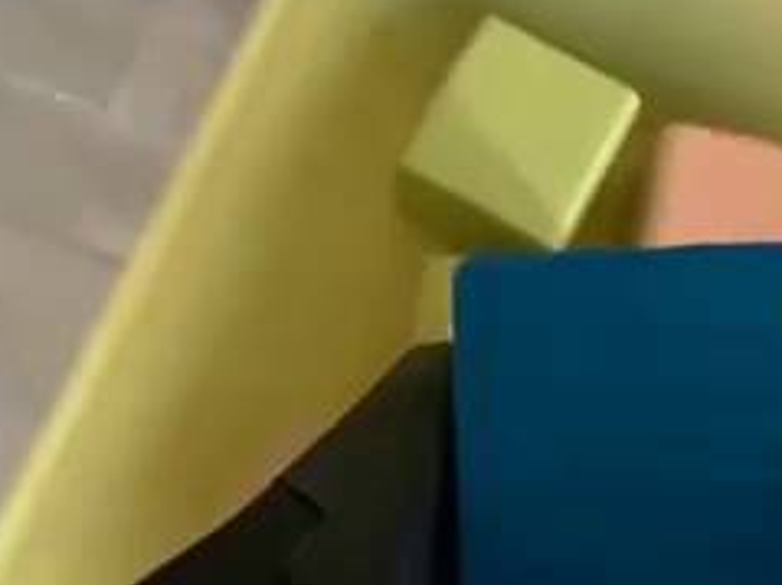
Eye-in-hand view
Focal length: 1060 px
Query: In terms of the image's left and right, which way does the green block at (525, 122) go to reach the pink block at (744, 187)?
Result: Right
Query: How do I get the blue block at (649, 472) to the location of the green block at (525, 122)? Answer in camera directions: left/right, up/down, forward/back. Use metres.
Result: 0.007 m left; 0.035 m up; 0.088 m forward
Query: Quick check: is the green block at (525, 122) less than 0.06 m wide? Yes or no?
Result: Yes
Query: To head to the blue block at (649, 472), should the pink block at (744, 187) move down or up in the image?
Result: Down
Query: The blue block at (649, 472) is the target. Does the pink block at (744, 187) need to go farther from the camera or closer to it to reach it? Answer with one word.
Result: Closer
